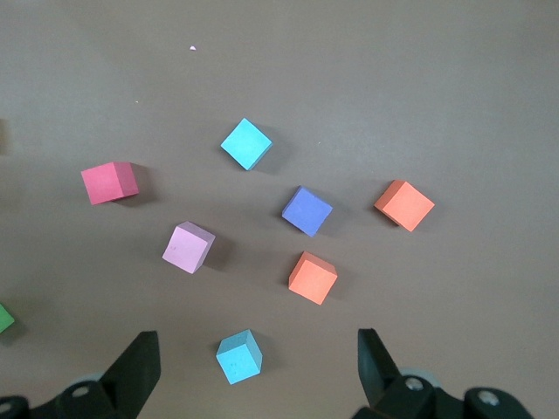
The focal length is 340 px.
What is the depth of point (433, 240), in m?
0.606
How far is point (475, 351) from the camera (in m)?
0.628
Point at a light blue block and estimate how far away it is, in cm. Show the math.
Location: (239, 355)
Edges: (229, 337), (250, 377)
Size in pixels = √((250 − 229)² + (377 − 337)²) = 45 px
Real size ≈ 8.0 cm
Depth = focal length × real size ÷ size in pixels = 340 × 8.0 ÷ 45 = 60.4 cm
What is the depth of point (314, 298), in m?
0.568
